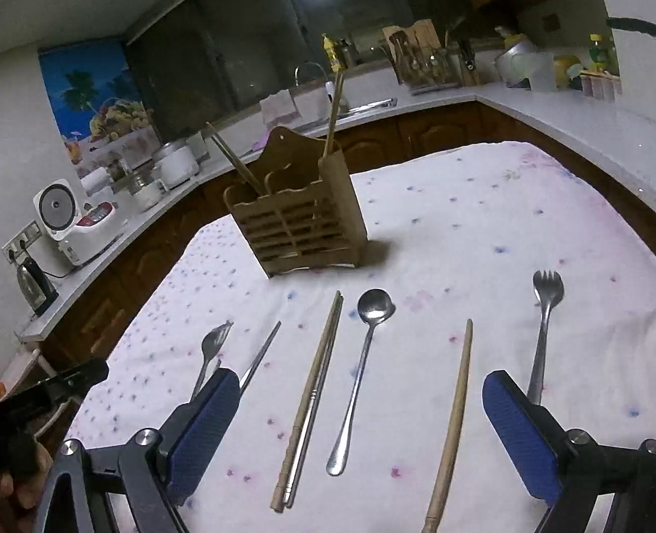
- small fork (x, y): 542,330
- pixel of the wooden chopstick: 449,437
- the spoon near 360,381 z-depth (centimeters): 24.4
